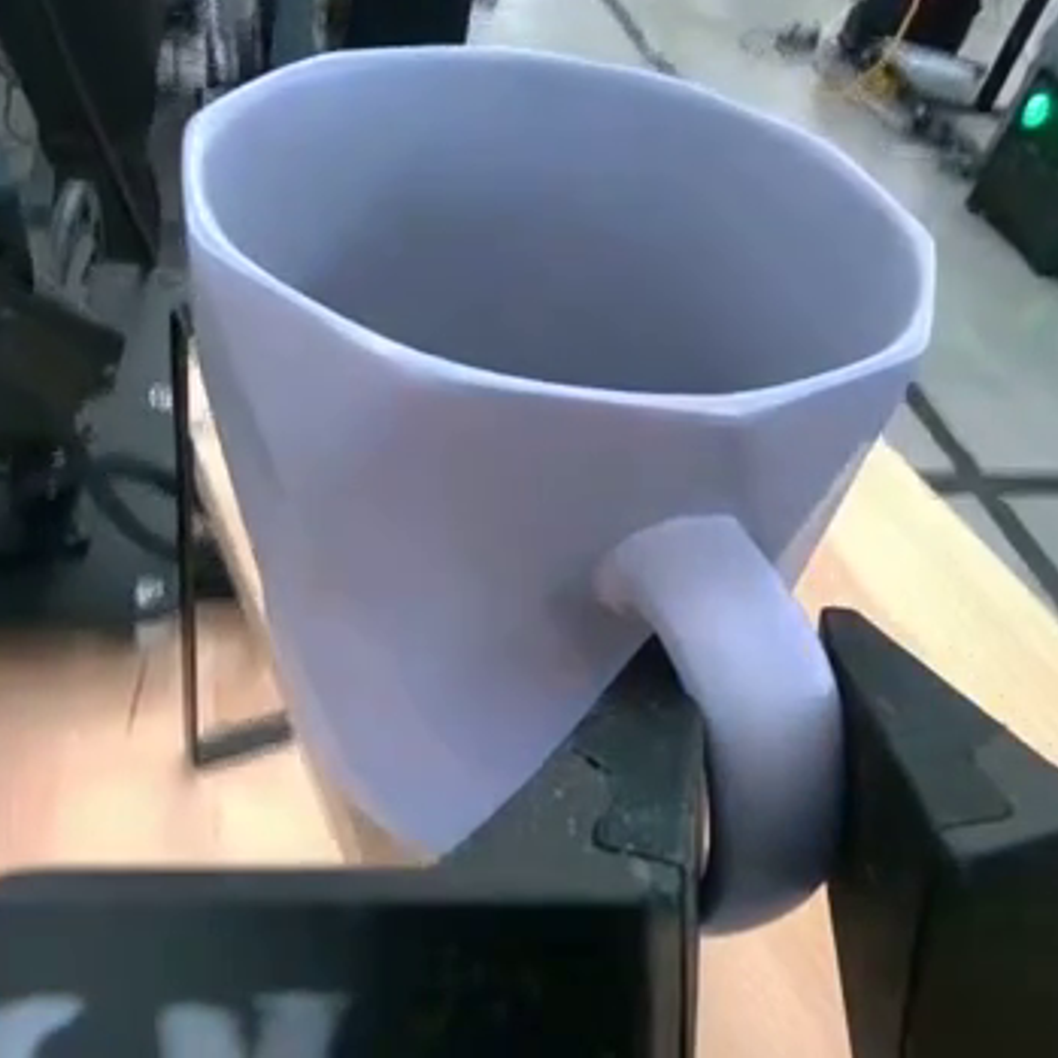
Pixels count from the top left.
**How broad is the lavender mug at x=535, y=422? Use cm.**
9.4cm

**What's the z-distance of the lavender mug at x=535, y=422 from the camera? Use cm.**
8.9cm

